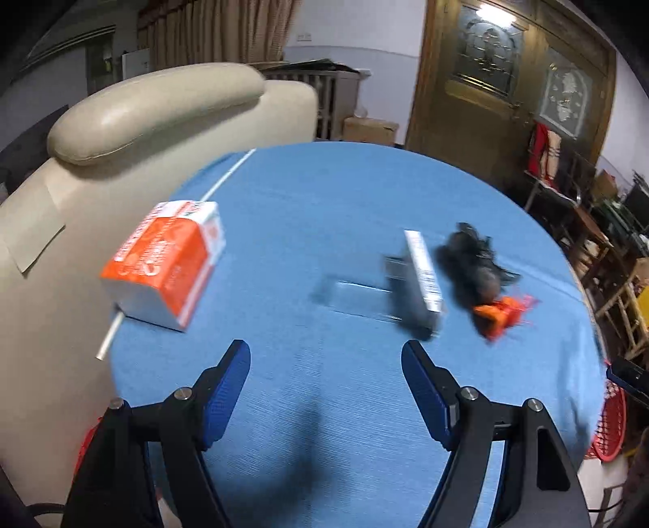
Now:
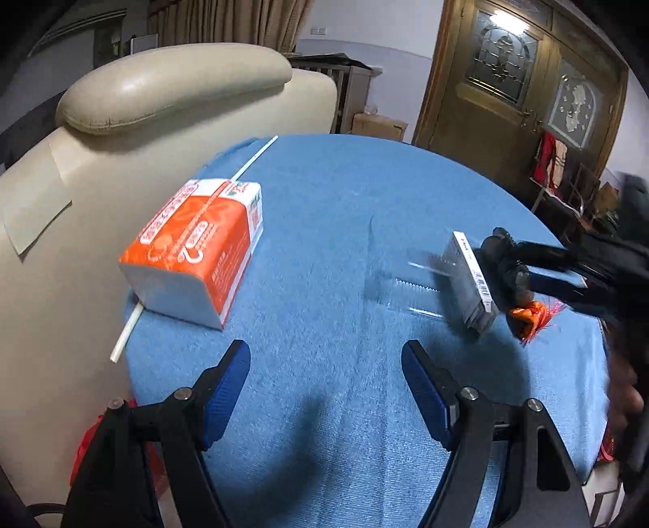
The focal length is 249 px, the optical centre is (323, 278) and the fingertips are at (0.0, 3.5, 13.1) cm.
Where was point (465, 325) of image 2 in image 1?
[416, 324]
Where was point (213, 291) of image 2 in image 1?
[168, 299]
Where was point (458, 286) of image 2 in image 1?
[411, 285]
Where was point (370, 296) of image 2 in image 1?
[318, 299]
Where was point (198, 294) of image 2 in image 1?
[157, 302]
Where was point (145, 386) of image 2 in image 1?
[125, 380]
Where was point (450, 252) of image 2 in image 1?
[404, 252]
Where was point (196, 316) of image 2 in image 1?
[161, 320]
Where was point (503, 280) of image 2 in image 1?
[467, 277]
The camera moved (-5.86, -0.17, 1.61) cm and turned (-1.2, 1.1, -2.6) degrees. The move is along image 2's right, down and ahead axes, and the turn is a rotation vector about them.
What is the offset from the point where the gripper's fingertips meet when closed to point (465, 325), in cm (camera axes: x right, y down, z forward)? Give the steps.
Same point in image 1: (416, 324)
Lens distortion: too large to triangulate
Depth ≈ 23.2 cm
Right of the camera ≈ 15.2 cm
Down from the camera ≈ 5.0 cm
Offset = (right, down, depth) - fingertips = (15.2, 5.0, 23.2) - (0.0, 3.5, 13.1) = (15.2, 1.5, 10.1) cm
If I closed now, would that point be between the fingertips? no
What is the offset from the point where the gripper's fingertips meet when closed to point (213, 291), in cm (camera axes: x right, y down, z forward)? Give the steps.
Same point in image 1: (168, 299)
Lens distortion: too large to triangulate
Depth ≈ 16.9 cm
Right of the camera ≈ -8.0 cm
Down from the camera ≈ 0.9 cm
Offset = (right, down, depth) - fingertips = (-8.0, 0.9, 16.9) - (0.0, 3.5, 13.1) = (-8.0, -2.6, 3.8) cm
If I closed now, would that point be between the fingertips? no
